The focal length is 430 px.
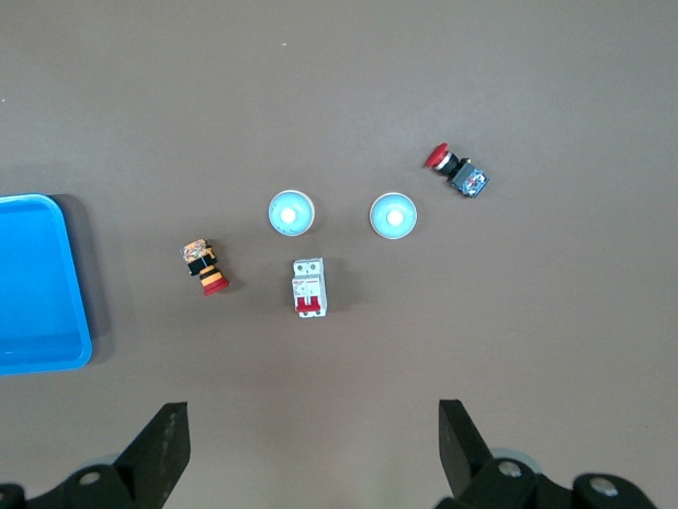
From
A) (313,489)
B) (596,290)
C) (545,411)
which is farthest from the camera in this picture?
(313,489)

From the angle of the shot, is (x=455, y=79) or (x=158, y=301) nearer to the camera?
(x=455, y=79)

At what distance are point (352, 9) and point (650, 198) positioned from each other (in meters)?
0.47

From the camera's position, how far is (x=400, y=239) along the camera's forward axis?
598 mm

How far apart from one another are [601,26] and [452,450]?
60.6 cm

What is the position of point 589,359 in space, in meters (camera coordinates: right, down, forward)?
(0.366, 0.153, 0.612)

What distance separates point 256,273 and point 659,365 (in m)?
0.60

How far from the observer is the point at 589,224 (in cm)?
57.6

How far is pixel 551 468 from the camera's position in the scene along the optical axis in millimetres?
650

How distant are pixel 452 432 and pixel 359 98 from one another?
511mm

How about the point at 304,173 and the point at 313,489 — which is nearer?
the point at 304,173

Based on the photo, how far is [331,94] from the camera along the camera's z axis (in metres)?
0.57

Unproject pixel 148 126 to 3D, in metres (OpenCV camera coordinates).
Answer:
(-0.266, -0.178, 0.590)

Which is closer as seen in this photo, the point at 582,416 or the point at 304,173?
the point at 304,173

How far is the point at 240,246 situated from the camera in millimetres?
614

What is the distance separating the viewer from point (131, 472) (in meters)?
0.11

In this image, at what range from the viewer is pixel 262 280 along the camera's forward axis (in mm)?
622

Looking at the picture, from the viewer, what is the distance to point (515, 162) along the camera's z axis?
568mm

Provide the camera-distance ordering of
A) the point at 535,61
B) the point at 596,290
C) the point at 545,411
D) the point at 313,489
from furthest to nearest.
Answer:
the point at 313,489, the point at 545,411, the point at 596,290, the point at 535,61

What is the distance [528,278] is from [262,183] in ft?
1.30

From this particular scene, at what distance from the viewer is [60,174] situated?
610mm

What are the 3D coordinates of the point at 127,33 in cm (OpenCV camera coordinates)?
(-28.5, -29.8, 56.9)

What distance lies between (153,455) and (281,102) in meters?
0.52
